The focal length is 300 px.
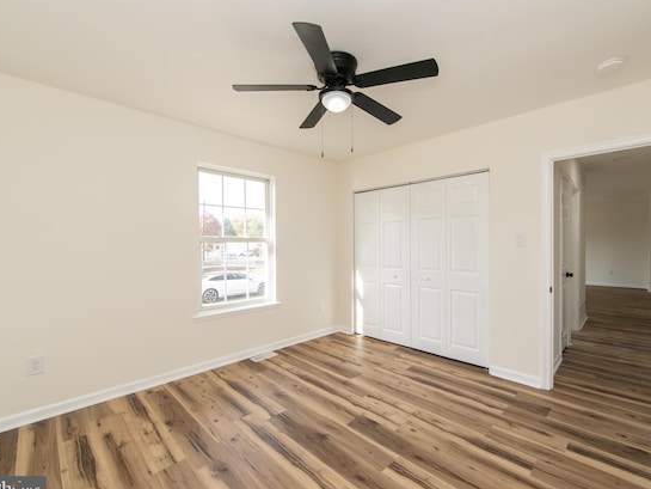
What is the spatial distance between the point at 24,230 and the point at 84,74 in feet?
4.05

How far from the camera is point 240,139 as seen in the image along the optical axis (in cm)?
353

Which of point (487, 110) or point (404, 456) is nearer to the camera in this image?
point (404, 456)

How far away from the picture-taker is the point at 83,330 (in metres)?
2.61

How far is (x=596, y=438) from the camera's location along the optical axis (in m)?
1.88

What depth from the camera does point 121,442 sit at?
6.90 ft

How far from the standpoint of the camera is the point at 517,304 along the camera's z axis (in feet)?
9.04

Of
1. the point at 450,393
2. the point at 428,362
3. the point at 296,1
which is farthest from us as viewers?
the point at 428,362

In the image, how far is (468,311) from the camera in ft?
10.4

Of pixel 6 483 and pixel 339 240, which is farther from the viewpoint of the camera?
pixel 339 240

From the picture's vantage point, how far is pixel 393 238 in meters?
3.93

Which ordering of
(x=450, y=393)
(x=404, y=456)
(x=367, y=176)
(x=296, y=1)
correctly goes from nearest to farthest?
(x=296, y=1)
(x=404, y=456)
(x=450, y=393)
(x=367, y=176)

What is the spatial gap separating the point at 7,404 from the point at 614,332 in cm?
679

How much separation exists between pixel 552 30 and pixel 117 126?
3.32 meters

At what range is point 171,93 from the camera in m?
2.55

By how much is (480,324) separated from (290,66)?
2993mm

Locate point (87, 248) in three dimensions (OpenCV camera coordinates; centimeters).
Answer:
(-197, 3, 264)

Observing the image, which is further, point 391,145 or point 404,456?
point 391,145

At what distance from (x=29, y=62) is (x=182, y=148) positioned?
1.13 meters

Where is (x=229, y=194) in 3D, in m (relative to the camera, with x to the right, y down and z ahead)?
(-1.09, -0.58, 3.58)

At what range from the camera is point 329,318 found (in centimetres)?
449

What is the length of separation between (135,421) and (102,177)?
1996mm

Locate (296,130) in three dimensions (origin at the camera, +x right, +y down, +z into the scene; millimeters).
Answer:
(-291, -1218, 3260)
